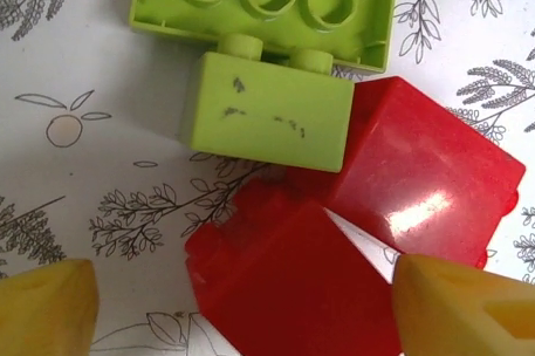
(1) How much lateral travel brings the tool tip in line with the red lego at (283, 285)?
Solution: right 0.8 cm
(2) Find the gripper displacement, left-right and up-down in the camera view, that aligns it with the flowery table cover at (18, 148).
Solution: left 5.4 cm and up 1.6 cm
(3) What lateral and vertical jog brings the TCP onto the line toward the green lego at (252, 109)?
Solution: right 0.2 cm and up 3.3 cm
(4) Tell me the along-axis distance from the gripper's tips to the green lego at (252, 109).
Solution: 1.1 cm
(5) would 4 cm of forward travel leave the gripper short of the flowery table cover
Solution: no
